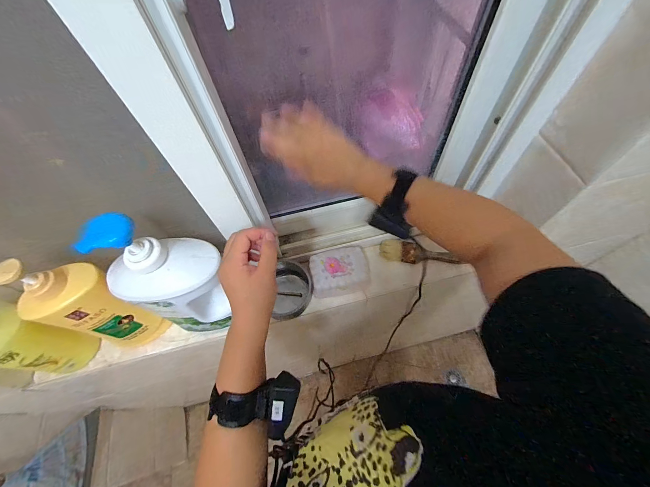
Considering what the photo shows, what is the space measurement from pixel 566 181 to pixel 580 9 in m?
0.191

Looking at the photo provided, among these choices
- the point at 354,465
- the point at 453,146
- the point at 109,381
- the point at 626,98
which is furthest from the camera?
the point at 109,381

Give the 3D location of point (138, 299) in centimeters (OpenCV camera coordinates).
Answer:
(-23.3, 7.0, 34.3)

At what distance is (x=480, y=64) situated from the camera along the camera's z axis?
1.174ft

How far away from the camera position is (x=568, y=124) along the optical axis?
13.73 inches

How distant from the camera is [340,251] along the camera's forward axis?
532mm

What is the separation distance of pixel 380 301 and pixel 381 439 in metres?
0.308

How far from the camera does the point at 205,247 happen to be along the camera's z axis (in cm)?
36.3

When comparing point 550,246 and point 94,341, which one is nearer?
point 550,246

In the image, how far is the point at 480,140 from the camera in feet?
1.508

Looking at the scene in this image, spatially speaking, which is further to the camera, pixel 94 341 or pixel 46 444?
pixel 46 444

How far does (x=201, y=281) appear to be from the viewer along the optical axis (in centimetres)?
35.3

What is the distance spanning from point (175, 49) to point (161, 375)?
123.3cm

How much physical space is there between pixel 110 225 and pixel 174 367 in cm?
110.8

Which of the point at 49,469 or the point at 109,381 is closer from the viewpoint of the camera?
the point at 49,469

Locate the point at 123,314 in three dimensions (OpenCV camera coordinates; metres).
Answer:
(-0.303, 0.107, 0.414)

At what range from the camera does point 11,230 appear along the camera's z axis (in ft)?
1.552

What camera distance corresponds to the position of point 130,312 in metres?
0.422

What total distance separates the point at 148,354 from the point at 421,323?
0.606 metres

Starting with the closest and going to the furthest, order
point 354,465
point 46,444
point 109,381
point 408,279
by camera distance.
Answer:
point 354,465 → point 408,279 → point 46,444 → point 109,381

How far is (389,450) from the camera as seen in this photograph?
0.243 m

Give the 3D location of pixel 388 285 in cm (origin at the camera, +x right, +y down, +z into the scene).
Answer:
(12.4, 8.3, 54.0)

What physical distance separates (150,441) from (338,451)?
115.6cm
